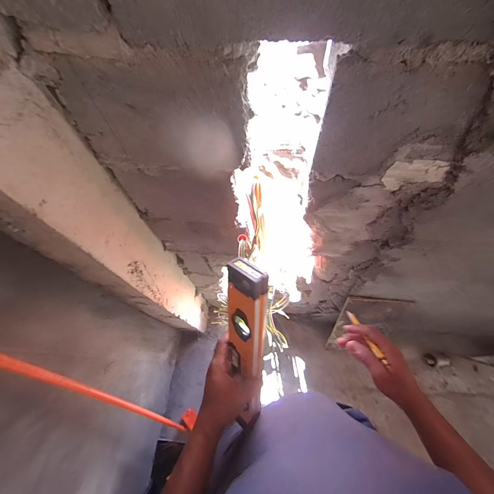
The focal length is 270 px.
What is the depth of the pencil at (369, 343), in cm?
49.9
